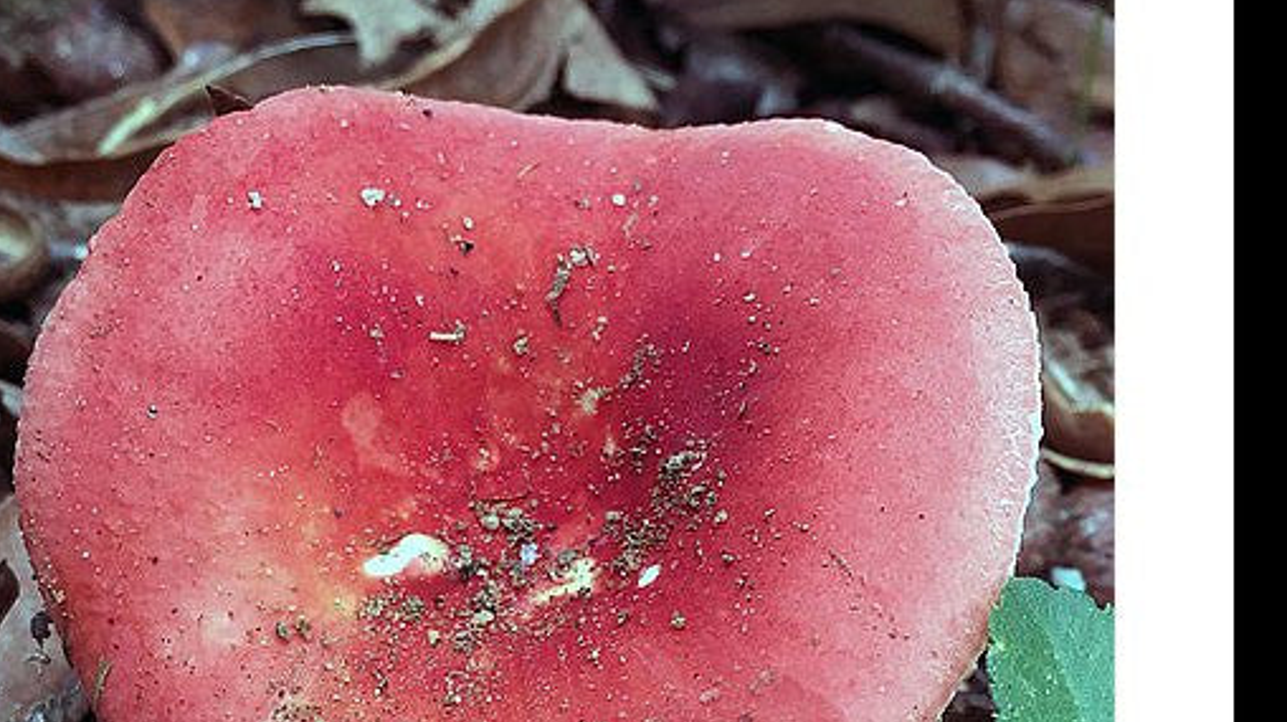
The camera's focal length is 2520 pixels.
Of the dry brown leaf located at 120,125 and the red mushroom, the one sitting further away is the dry brown leaf.
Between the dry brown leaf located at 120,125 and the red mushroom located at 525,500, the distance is 7.1 centimetres.
